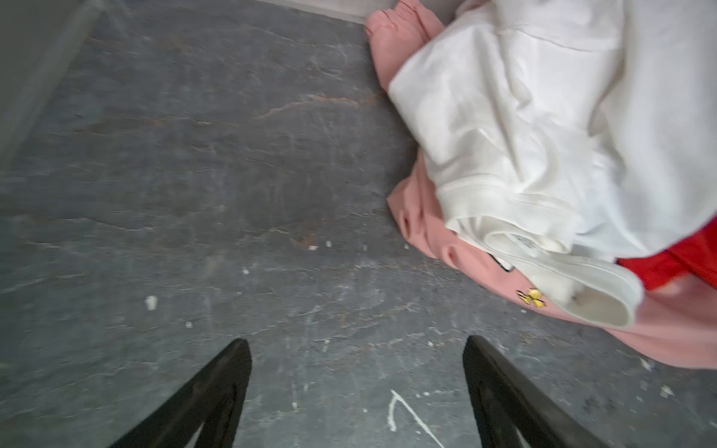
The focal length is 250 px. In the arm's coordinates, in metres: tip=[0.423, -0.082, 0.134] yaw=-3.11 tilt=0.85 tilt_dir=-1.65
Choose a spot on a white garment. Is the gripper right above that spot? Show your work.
White garment: pixel (556, 101)
Going straight down, the gripper lands at: (337, 338)
Gap right in the picture ≈ 0.156 m
Gap up in the picture ≈ 0.155 m
Picture right, in the arm's axes = (cos(yaw), sin(yaw)) = (cos(-3.11), sin(-3.11)) = (-1.000, -0.032)
Picture up, in the arm's axes = (-sin(yaw), cos(yaw)) = (0.032, -1.000)
Move = gap right × picture right + gap up × picture up = 0.156 × (-1.000, -0.032) + 0.155 × (0.032, -1.000) = (-0.151, -0.160) m
New position = tip + move = (0.423, -0.082) + (-0.151, -0.160) = (0.272, -0.242) m
Distance to move = √((-0.151)² + (-0.160)²) = 0.220 m
Lined up (within 0.02 m)? 0.220 ≥ 0.02, so no
